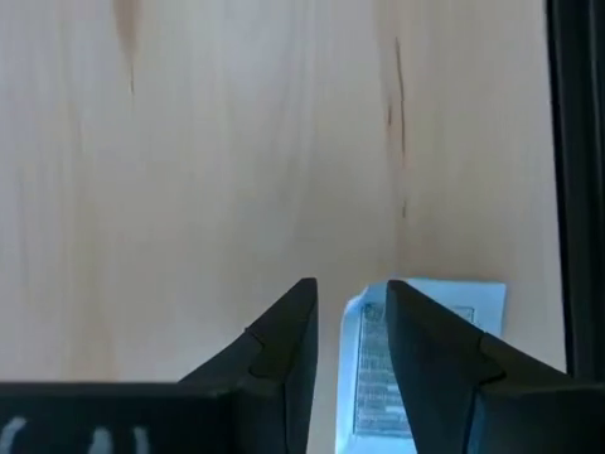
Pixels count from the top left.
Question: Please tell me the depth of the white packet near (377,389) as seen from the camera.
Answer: 4.7 inches

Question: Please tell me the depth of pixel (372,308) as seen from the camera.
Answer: 4.6 inches

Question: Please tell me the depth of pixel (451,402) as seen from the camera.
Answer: 2.6 inches

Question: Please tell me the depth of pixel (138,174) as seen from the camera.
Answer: 4.6 inches

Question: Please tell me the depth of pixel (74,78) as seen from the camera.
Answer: 4.5 inches

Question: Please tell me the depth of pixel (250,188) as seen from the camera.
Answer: 4.6 inches

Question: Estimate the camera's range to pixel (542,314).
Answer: 4.8 inches

